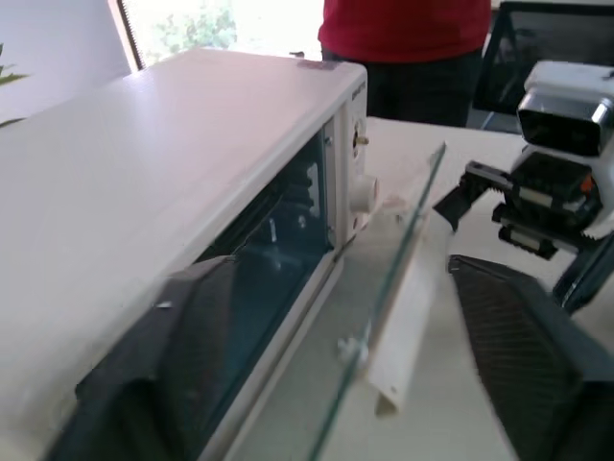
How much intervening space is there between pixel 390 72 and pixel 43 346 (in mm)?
871

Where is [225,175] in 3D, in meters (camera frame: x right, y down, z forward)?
(-0.041, -0.029, 0.190)

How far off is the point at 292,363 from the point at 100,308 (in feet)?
0.67

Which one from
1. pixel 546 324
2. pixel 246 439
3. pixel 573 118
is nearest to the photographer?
pixel 546 324

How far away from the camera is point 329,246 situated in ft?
1.20

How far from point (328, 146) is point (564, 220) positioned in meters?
0.17

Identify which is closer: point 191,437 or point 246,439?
point 191,437

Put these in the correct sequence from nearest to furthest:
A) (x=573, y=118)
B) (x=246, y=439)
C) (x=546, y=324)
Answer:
(x=546, y=324)
(x=573, y=118)
(x=246, y=439)

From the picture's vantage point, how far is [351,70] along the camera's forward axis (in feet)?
0.98

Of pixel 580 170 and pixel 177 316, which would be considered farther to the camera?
pixel 580 170

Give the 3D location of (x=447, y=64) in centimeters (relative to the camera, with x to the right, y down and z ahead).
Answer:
(30.9, -36.9, 82.4)

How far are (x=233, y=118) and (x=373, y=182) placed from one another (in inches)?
6.15

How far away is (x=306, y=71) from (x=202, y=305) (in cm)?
26.7

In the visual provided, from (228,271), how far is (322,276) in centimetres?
24.9

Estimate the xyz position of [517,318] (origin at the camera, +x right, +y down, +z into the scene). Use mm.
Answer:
(41, 17, 72)

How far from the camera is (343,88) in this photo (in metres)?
0.27

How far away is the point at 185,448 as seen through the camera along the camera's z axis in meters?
0.07

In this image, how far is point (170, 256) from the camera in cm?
14.8

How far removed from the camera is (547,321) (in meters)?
0.07

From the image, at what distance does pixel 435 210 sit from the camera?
10.03 inches

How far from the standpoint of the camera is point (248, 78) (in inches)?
11.61

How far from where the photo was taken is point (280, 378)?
0.30 m
